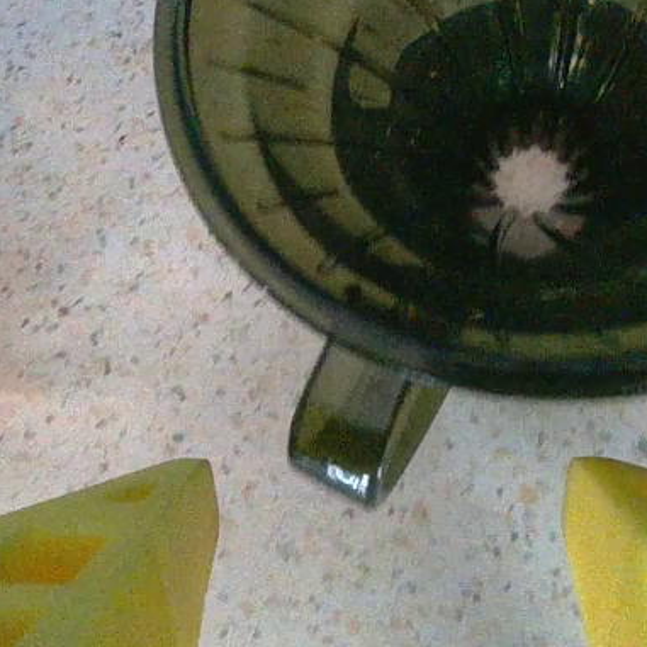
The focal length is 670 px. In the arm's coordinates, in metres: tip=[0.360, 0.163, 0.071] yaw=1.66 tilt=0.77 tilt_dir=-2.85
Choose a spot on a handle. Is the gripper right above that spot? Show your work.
Handle: pixel (364, 413)
Spot straight below the gripper: (389, 493)
Offset right in the picture: about -0.001 m
Offset up in the picture: about 0.010 m
Picture right, in the arm's axes = (cos(yaw), sin(yaw)) = (cos(1.66), sin(1.66)) = (-0.089, 0.996)
Picture up, in the arm's axes = (-sin(yaw), cos(yaw)) = (-0.996, -0.089)
Move = offset right * picture right + offset up * picture up = -0.001 * (-0.089, 0.996) + 0.010 * (-0.996, -0.089) = (-0.010, -0.002) m
Target = tip + move = (0.360, 0.163) + (-0.010, -0.002) = (0.350, 0.161) m
Length of the move = sqrt((-0.010)^2 + (-0.002)^2) = 0.010 m
Lined up (within 0.02 m)? 0.010 < 0.02, so yes
